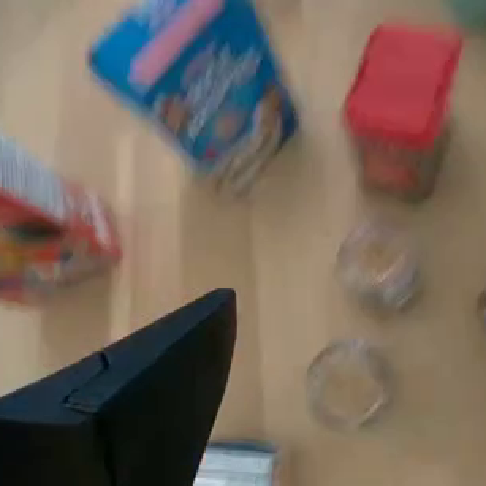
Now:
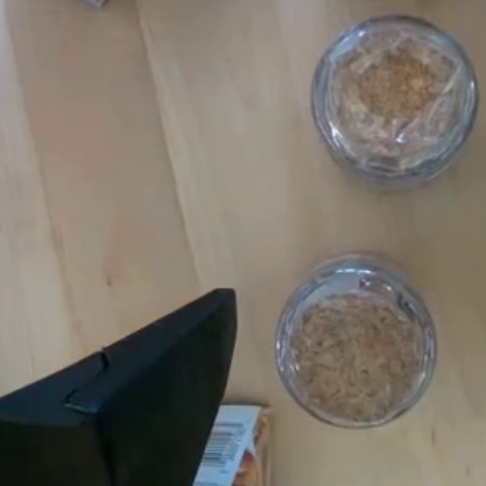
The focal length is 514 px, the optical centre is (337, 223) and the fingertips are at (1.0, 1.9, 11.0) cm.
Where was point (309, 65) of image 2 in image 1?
[339, 242]
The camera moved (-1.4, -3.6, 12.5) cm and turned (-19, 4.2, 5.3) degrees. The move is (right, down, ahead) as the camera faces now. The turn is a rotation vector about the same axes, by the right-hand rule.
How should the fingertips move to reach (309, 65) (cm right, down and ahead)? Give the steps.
In image 1: (339, 242)
Lens distortion: small, but the shift is too small to rely on once the turn is undone
Estimated depth ≈ 17.5 cm
Right of the camera = (x - centre x) × depth / focal length = (309 - 337) × 17.5 / 514 = -1.0 cm
Down from the camera = (y - centre y) × depth / focal length = (65 - 223) × 17.5 / 514 = -5.4 cm
Offset = (right, down, depth) - fingertips = (-1.0, -5.4, 17.5) - (1.0, 1.9, 11.0) = (-2.0, -7.3, 6.5) cm
Between the fingers? no
